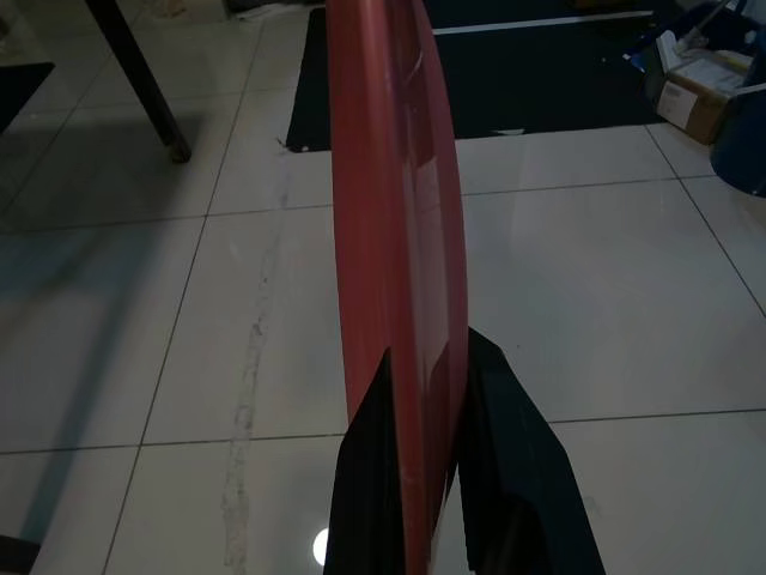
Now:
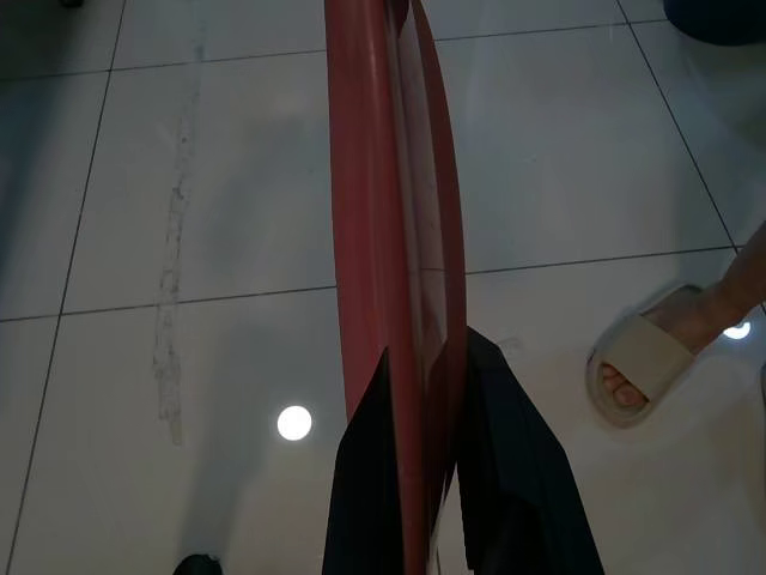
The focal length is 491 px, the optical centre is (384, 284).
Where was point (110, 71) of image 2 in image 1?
[206, 216]
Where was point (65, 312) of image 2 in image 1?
[145, 442]
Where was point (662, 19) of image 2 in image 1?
[710, 175]
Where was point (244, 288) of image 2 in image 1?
[314, 427]
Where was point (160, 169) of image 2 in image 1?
[243, 306]
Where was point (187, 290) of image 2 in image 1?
[259, 427]
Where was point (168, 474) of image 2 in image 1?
out of view
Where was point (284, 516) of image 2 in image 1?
out of view
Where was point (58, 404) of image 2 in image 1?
[128, 541]
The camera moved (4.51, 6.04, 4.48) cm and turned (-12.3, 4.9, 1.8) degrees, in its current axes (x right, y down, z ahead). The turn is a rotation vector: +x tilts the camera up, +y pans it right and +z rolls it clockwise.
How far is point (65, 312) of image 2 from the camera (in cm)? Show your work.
Match in image 1: (145, 442)
Lens distortion: small
With the camera's turn undone = (145, 442) rotated by (12.3, -4.9, -1.8) degrees = (107, 344)
Parallax in x = 107 − 65 = 42 px
Pixels from centre = 107 − 384 = -277 px
Depth = (focal length × move right − pixels from centre × move ahead) / parallax = (491 × 4.51 − (-277) × 4.48) / 42 = (2214.41 − (-1240.96)) / 42 = 3455.37 / 42 = 82.3 cm
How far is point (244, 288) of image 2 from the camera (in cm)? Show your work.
Match in image 1: (314, 427)
Lens distortion: small
With the camera's turn undone = (314, 427) rotated by (12.3, -4.9, -1.8) degrees = (277, 322)
Parallax in y = 322 − 288 = 34 px
Pixels from centre = 322 − 284 = 38 px
Depth = (focal length × move down − pixels from centre × move ahead) / parallax = (491 × 6.04 − 38 × 4.48) / 34 = (2965.64 − 170.24) / 34 = 2795.4 / 34 = 82.2 cm
